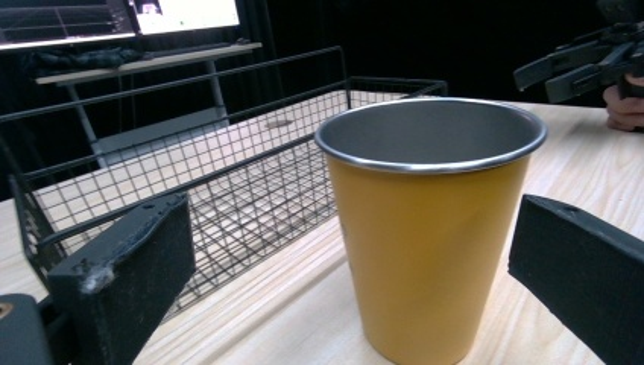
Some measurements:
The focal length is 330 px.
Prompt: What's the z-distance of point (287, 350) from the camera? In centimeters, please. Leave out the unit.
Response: 17.6

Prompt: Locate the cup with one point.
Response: (424, 228)

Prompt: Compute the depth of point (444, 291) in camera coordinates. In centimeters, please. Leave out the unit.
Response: 12.2

